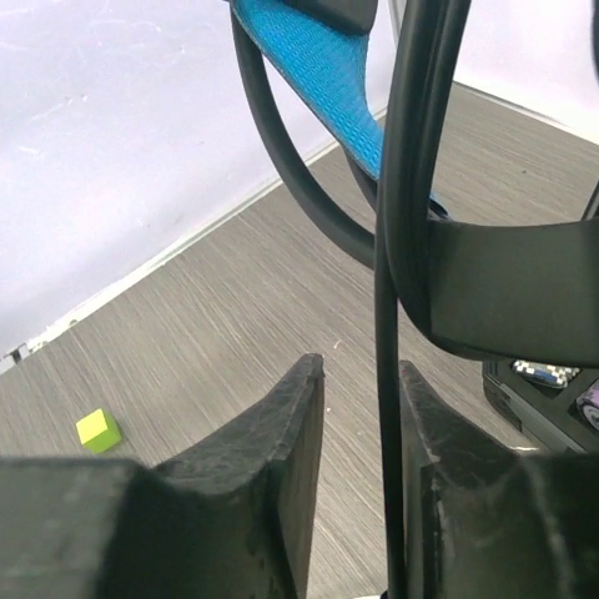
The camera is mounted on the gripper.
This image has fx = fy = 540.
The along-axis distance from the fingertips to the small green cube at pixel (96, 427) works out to 5.5in.
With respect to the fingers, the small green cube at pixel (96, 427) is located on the left.
